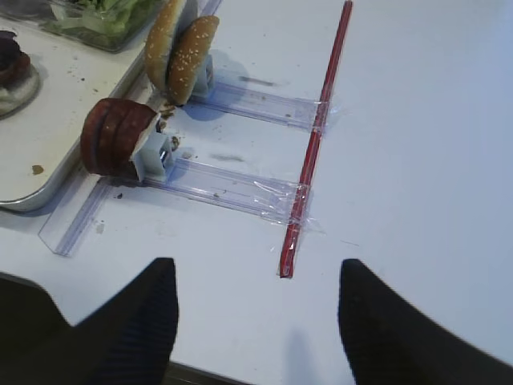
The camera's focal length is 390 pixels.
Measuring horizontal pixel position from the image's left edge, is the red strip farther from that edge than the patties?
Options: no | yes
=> yes
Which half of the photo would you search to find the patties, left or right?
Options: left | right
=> left
